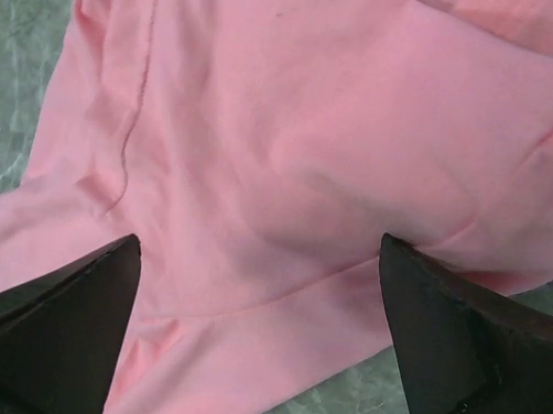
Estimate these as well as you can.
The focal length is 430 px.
The image puts the spot at (x=197, y=267) at a depth of 0.19 metres.
A straight line from the spot at (x=116, y=407) to the spot at (x=83, y=237) would be 0.10 metres long.
In this image, the depth of the spot at (x=127, y=56) is roughly 0.19 metres.
Of the spot at (x=116, y=407) and the spot at (x=399, y=32), the one farther from the camera is the spot at (x=116, y=407).
The distance between the camera and the spot at (x=83, y=237) comes out to 0.25 metres.
The spot at (x=535, y=69) and the spot at (x=399, y=32) sit about 0.04 metres from each other.
